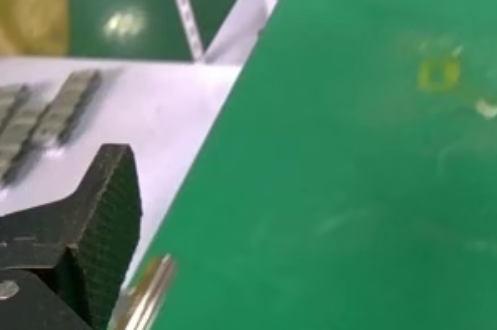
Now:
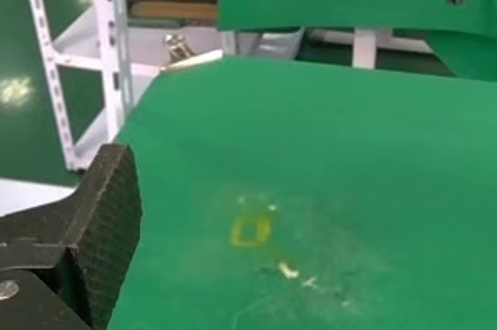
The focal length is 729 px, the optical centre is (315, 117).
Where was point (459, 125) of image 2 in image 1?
out of view
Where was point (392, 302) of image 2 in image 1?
out of view
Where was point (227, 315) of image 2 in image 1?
[430, 154]
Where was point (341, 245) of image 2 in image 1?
out of view
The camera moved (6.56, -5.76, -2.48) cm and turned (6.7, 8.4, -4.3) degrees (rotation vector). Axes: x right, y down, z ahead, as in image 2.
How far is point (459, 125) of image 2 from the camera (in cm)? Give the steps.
Same point in image 1: out of view, so can't triangulate
Estimated depth ≈ 77.1 cm
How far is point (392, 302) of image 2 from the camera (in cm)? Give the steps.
Same point in image 1: out of view, so can't triangulate
Estimated depth ≈ 55.6 cm
